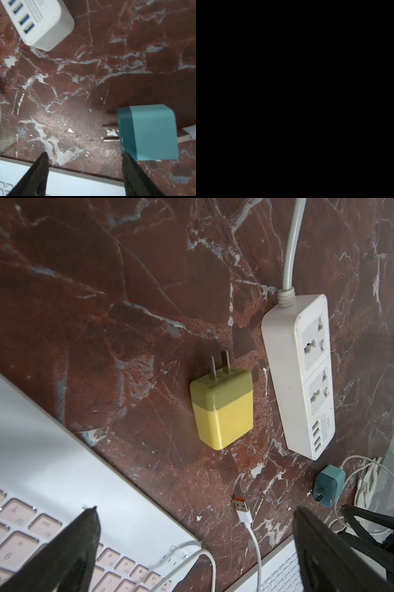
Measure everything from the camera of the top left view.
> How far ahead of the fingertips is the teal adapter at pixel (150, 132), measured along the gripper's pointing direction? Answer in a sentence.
To be level with the teal adapter at pixel (150, 132), the gripper must still advance 0.013 m.
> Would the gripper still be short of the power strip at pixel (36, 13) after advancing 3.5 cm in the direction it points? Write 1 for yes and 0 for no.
1
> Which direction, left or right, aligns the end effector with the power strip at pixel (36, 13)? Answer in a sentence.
To bring the tool in line with the power strip at pixel (36, 13), nudge it left.
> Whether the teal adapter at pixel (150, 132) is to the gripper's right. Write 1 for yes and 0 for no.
1
